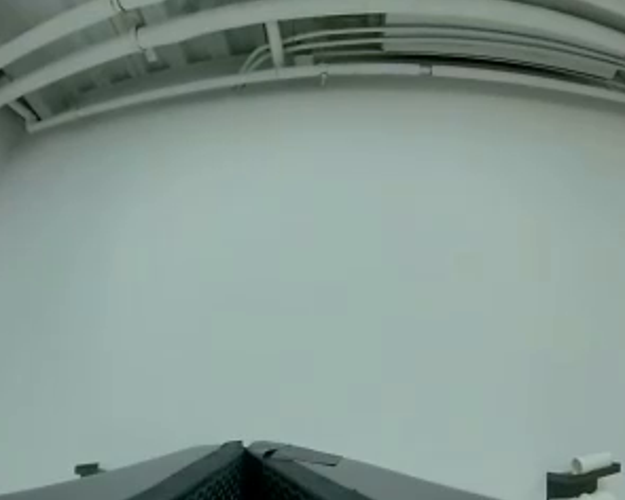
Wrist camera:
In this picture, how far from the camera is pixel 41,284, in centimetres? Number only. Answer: 85.7
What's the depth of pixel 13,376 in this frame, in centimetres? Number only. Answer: 68.9
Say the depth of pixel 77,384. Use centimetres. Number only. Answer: 69.1
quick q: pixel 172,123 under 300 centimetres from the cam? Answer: yep
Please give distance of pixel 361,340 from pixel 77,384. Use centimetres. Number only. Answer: 79.8
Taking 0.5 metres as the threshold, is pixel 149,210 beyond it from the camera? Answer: yep
